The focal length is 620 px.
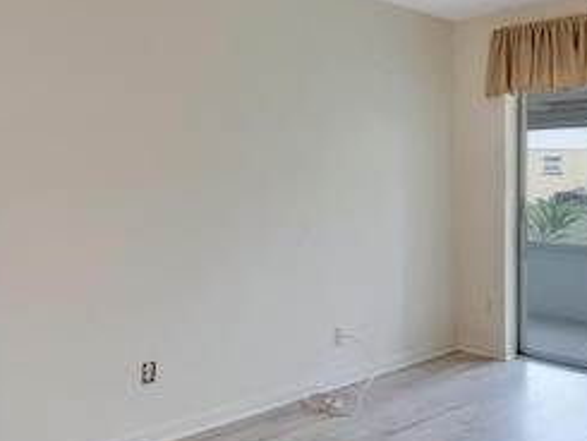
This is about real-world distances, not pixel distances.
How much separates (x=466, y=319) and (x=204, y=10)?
290 cm

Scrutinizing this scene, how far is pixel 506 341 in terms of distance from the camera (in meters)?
4.36

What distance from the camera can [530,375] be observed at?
4.00 m

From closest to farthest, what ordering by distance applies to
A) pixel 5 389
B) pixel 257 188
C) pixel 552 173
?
pixel 5 389 < pixel 257 188 < pixel 552 173

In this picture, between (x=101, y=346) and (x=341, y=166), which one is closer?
(x=101, y=346)

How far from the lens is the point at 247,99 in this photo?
3.49m

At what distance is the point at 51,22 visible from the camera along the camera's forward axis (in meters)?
2.87

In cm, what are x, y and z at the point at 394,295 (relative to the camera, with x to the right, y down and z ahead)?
(73, 52, 431)

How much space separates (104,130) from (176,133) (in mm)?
355

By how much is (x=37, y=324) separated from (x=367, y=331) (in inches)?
79.8

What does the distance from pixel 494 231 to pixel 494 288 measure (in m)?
0.42

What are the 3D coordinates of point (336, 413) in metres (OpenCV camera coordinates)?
(0.27, 1.06, 3.53)

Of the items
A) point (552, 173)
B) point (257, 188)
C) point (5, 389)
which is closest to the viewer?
point (5, 389)

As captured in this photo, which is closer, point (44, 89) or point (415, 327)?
point (44, 89)

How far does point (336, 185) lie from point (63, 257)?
5.44 ft

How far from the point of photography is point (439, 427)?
3254mm

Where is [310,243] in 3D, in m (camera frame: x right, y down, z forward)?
(0.14, 0.13, 3.83)

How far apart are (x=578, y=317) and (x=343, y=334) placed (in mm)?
2209

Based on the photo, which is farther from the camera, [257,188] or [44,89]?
[257,188]

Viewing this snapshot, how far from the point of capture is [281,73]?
11.9 ft

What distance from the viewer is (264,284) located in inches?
143

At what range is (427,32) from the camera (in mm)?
4407

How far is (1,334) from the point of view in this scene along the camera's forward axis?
9.33 feet
